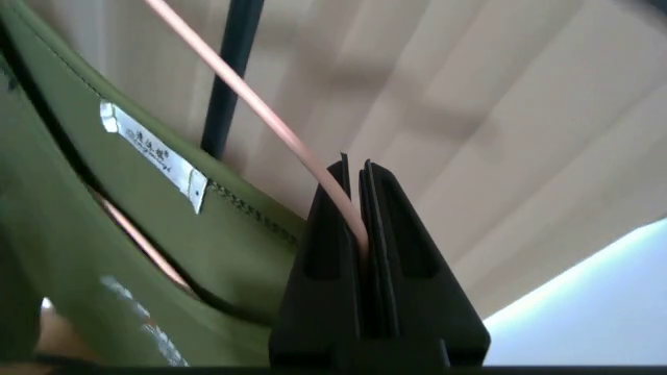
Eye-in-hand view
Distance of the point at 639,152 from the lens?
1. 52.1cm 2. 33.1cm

1.

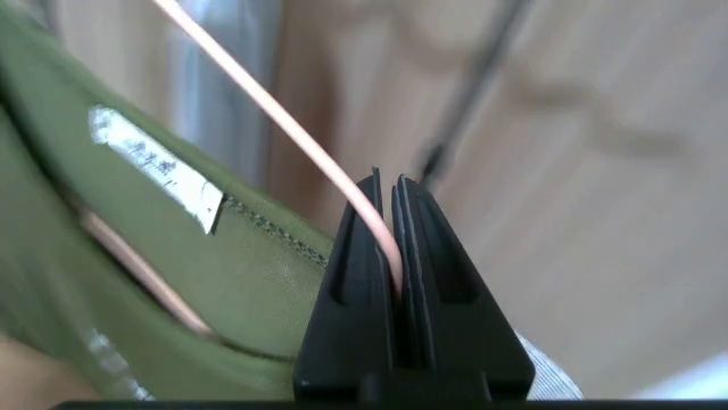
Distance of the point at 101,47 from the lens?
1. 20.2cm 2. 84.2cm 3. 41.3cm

2.

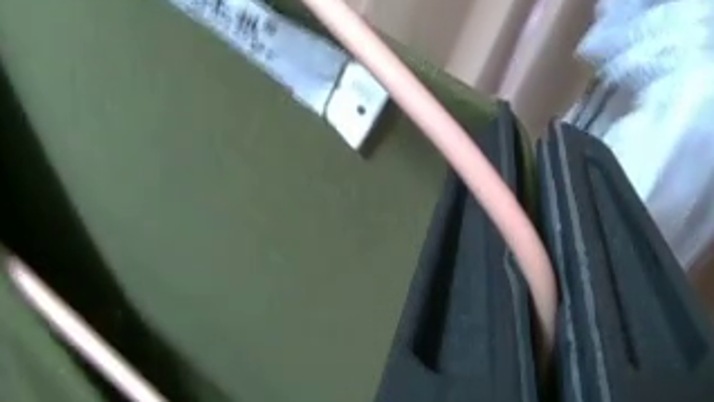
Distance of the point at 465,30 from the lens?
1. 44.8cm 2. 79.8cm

2.

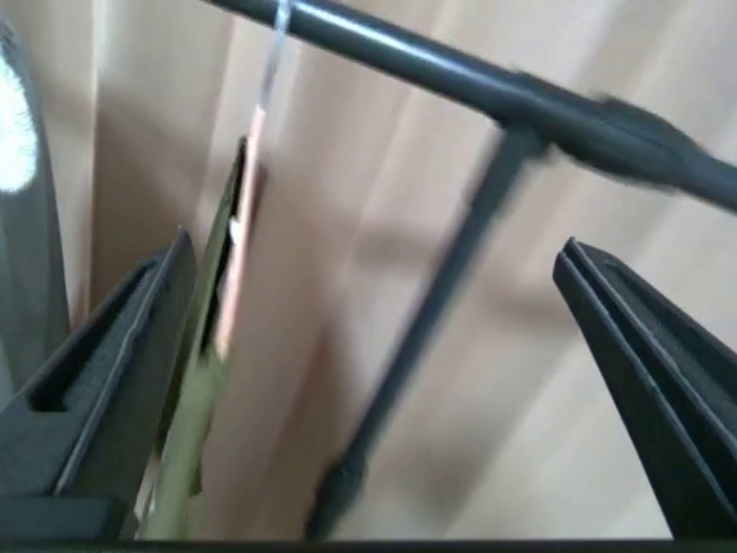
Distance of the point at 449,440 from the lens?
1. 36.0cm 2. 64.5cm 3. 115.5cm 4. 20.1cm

2.

